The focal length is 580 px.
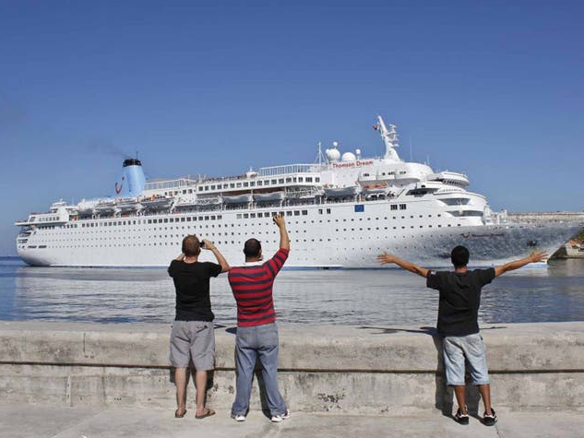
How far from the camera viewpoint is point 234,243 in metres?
53.2

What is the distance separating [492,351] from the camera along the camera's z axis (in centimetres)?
407

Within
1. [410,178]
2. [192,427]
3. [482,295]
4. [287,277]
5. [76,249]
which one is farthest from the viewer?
[76,249]

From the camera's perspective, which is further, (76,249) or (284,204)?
(76,249)

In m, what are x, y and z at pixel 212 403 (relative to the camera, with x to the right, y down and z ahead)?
(-0.59, 1.38, 4.30)

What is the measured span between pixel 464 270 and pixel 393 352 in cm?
85

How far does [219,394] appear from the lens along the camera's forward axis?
4313 millimetres

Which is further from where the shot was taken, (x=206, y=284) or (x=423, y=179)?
(x=423, y=179)

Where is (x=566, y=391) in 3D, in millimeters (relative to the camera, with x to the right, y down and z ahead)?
(1900, 1196, 3991)

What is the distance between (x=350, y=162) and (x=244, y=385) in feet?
157

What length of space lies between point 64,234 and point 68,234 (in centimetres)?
83

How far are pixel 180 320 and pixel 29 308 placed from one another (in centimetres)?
1817

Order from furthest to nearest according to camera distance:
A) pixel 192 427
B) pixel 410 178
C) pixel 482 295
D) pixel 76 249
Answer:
1. pixel 76 249
2. pixel 410 178
3. pixel 482 295
4. pixel 192 427

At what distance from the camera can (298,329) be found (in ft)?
15.0

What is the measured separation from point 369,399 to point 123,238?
60.5 metres

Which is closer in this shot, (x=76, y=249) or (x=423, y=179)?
(x=423, y=179)

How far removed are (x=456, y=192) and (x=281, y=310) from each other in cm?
2858

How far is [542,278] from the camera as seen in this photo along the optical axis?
33.4 m

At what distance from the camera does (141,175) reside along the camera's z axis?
67857 millimetres

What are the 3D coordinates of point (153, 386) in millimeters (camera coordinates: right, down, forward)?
(-1045, 1268, 4344)

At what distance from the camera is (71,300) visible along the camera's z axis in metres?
23.7

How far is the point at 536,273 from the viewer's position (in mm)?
40047

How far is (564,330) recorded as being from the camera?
4.17 metres
